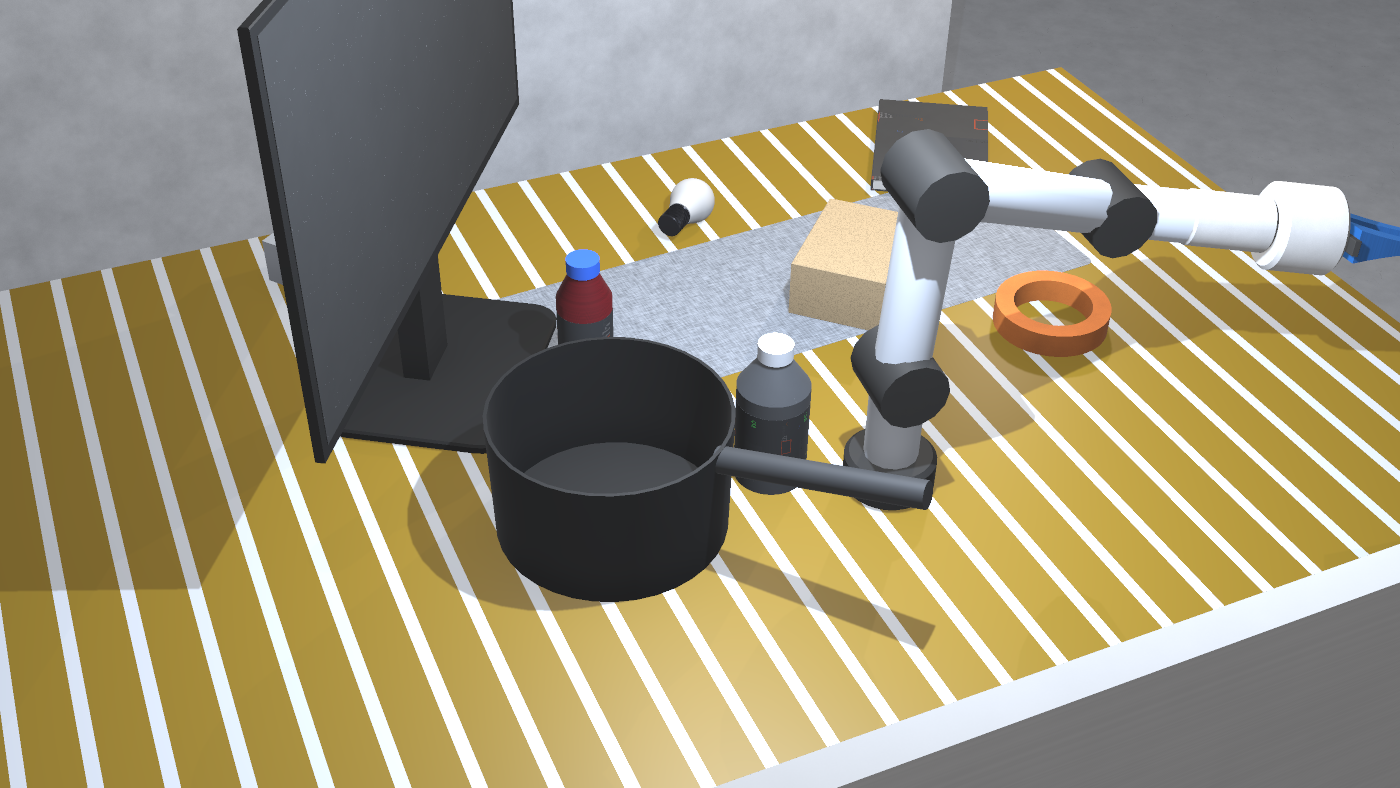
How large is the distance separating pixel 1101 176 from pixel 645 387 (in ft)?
1.402

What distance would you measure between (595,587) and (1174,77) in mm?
2527

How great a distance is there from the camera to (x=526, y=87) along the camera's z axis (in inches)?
79.66

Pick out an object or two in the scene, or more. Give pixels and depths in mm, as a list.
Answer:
- monitor (383, 208): 1263 mm
- box (844, 265): 1542 mm

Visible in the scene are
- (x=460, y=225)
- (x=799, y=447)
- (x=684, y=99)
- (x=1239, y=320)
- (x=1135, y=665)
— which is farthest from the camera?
(x=684, y=99)

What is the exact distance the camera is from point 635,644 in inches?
48.70

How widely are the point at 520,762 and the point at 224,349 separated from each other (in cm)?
58.2

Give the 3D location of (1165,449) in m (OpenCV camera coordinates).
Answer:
(0.412, 0.049, 1.426)

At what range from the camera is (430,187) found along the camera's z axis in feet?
4.515

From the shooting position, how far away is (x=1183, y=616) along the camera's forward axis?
4.158ft

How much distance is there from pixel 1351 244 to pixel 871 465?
0.449 metres

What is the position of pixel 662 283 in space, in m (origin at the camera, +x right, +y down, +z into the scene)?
(-0.038, -0.111, 1.619)

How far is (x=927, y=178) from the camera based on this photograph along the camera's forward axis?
1.170 metres

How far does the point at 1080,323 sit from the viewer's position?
1.533 m

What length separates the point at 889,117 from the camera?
1.865 meters

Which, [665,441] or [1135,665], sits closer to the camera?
[1135,665]

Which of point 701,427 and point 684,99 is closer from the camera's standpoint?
point 701,427

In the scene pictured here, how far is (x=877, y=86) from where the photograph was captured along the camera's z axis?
2.253 metres
